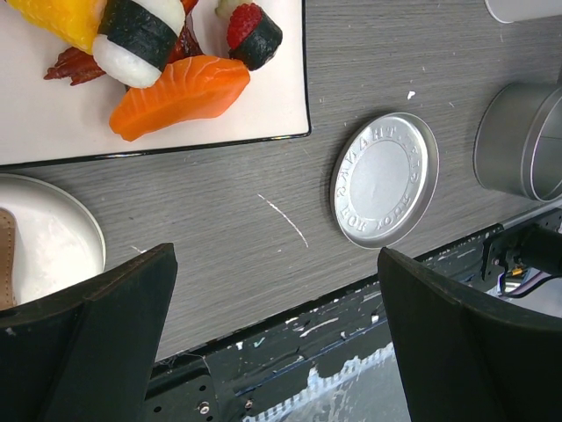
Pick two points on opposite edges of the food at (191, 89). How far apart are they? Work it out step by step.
Physical size ≈ 7.9 cm
Edges: (113, 112), (248, 74)
Size in pixels = √((248 − 113)² + (112 − 74)²) = 140 px
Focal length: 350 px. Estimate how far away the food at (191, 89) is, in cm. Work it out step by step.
Distance from the camera = focal length × physical size ÷ size in pixels = 350 × 7.9 ÷ 140 = 19.8 cm
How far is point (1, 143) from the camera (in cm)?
18.0
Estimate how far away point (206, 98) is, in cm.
19.8
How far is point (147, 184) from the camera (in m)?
0.24
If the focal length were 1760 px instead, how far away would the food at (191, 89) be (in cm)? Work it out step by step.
Distance from the camera = focal length × physical size ÷ size in pixels = 1760 × 7.9 ÷ 140 = 99.3 cm
